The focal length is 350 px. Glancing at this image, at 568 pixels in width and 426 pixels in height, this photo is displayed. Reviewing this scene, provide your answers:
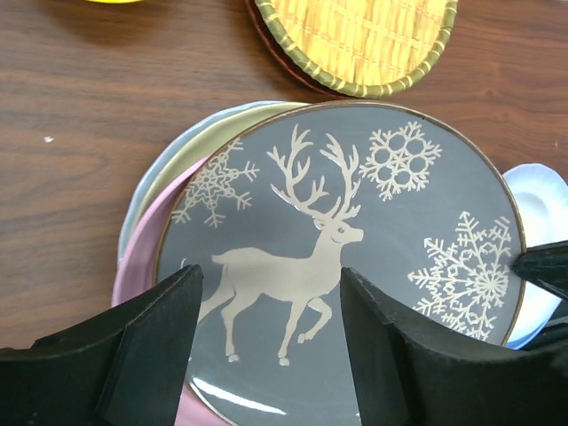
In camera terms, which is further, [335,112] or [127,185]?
[127,185]

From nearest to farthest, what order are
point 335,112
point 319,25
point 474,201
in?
point 335,112 < point 474,201 < point 319,25

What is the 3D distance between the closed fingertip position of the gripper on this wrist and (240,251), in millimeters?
39

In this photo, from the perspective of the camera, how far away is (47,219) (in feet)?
0.701

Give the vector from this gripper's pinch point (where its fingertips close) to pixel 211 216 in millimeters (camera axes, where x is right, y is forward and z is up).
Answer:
(-31, 23, 24)

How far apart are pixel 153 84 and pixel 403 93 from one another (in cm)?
20.9

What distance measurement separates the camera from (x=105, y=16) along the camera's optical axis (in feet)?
0.694

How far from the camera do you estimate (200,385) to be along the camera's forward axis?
0.622 feet

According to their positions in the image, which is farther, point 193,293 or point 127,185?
point 127,185

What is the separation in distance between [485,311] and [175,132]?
228mm

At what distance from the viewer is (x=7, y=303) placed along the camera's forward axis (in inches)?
8.31

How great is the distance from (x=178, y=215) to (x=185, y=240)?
0.044 feet

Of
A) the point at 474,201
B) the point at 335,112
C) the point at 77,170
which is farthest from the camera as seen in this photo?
the point at 77,170

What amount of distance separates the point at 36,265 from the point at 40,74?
0.380 ft

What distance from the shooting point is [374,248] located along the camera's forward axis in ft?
0.641

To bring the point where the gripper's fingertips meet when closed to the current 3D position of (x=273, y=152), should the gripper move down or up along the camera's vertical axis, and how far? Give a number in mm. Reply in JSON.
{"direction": "up", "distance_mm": 55}

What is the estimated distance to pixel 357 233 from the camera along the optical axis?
0.632 feet

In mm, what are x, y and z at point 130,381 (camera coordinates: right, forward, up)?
(-37, 79, -38)

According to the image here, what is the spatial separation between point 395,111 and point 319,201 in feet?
0.190

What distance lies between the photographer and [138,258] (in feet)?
0.586

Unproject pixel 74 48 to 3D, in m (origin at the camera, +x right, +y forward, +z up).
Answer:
(-0.131, 0.207, 0.102)

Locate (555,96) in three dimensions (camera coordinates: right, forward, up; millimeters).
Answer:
(306, 395, 138)

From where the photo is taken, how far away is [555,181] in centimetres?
34.9

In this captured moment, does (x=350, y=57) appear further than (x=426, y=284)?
Yes

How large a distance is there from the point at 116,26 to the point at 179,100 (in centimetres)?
5.6

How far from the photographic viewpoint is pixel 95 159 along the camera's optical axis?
220 mm

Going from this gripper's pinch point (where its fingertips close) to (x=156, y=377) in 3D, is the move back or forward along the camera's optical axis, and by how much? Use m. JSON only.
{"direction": "back", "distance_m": 0.053}
